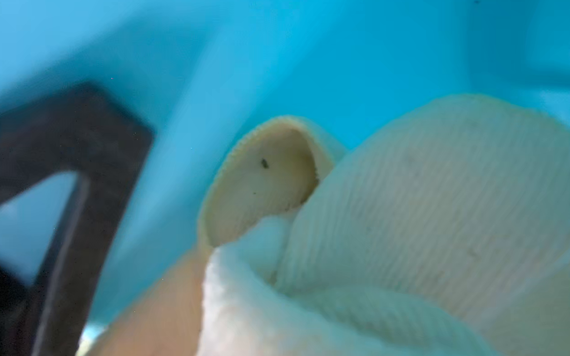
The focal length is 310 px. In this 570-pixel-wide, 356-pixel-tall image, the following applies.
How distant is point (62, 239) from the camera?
0.190 ft

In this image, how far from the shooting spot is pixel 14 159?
0.147ft

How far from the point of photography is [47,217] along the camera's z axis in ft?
0.200

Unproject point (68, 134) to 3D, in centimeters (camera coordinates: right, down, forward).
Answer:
(-3.5, -0.7, 4.8)

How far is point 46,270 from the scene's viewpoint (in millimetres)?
61

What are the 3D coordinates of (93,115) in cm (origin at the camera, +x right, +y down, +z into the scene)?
(-3.2, -1.0, 4.9)

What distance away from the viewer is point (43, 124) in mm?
45

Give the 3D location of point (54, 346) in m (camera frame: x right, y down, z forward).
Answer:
(-0.052, 0.035, 0.067)

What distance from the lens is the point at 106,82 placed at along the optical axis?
0.182 feet

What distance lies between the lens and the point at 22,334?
67 millimetres

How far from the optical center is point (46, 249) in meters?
0.063

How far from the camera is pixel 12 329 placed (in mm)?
67
